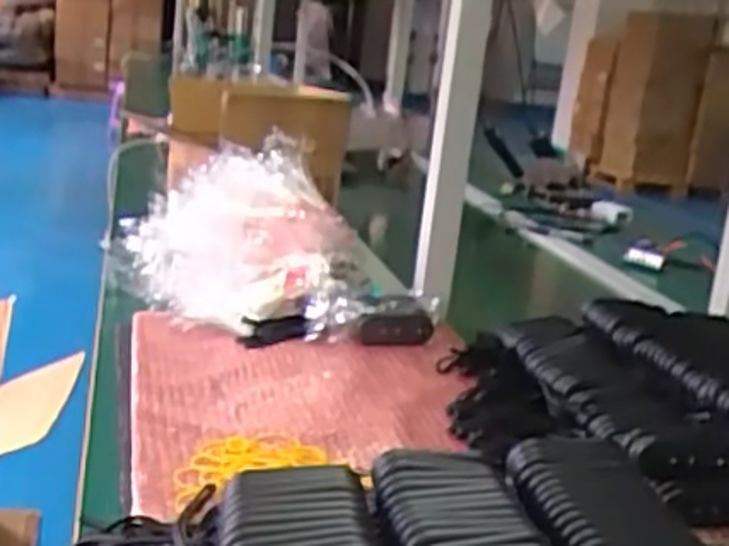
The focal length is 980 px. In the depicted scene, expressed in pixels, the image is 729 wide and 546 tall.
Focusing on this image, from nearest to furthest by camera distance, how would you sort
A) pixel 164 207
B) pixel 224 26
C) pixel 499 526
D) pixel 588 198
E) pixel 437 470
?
pixel 499 526
pixel 437 470
pixel 164 207
pixel 588 198
pixel 224 26

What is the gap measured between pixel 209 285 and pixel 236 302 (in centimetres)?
4.9

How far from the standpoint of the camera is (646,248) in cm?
186.6

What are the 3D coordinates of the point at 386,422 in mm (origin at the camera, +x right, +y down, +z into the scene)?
(22, 146, 956)

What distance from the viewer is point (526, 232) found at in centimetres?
210.2

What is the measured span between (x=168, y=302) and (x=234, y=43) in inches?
63.62

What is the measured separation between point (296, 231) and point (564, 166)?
1.337m

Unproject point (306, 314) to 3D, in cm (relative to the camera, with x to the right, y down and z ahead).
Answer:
(-7.0, 5.1, 118.4)

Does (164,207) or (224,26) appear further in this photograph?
(224,26)

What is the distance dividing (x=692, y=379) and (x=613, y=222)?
1313mm

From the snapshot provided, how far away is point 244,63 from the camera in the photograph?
8.980ft

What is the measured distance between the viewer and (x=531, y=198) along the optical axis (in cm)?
244.8

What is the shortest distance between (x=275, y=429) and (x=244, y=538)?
0.316m

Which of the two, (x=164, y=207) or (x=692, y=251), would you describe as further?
(x=692, y=251)

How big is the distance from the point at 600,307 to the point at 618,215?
44.03 inches

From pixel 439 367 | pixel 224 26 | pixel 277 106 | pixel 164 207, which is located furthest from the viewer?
pixel 224 26

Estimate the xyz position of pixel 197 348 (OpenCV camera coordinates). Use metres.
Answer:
(-0.187, 0.085, 1.098)

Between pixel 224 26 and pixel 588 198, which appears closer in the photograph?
pixel 588 198

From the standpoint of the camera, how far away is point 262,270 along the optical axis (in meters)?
1.215

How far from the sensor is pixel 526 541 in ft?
1.976

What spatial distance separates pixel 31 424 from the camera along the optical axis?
4.598 feet

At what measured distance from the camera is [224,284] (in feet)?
4.015

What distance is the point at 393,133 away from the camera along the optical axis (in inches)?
105.10
